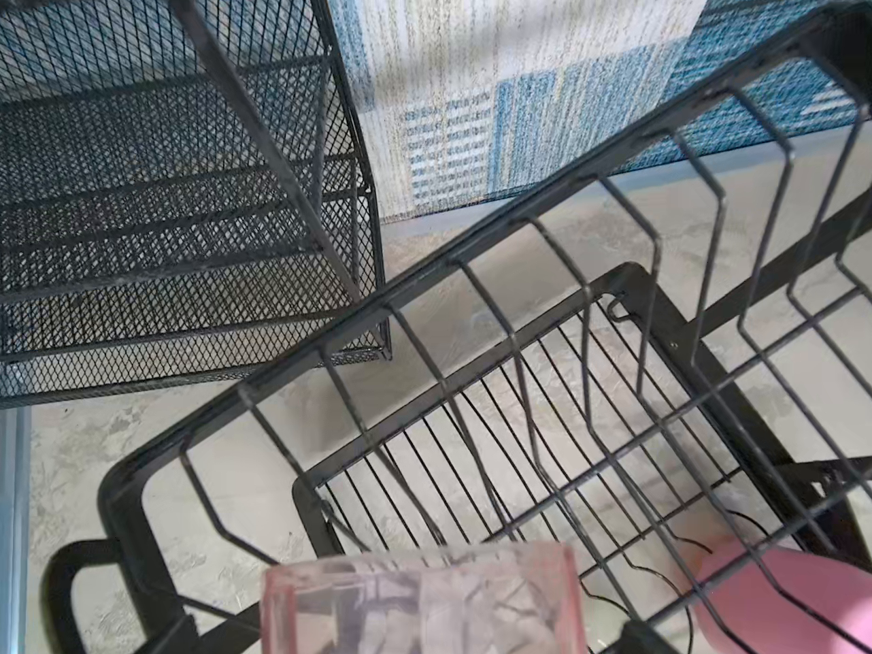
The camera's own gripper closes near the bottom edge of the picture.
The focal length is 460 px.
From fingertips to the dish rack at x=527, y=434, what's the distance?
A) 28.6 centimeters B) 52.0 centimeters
A
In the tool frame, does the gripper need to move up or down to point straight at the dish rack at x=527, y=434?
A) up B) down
B
